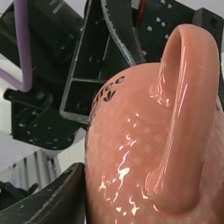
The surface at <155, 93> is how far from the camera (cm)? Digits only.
12.6

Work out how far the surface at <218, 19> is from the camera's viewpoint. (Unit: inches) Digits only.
9.2

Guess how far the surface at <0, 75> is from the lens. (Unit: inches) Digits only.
13.7

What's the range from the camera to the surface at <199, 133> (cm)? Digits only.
10.2

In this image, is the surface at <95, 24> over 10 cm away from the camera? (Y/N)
Y

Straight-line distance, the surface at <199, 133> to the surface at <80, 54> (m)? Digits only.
0.122

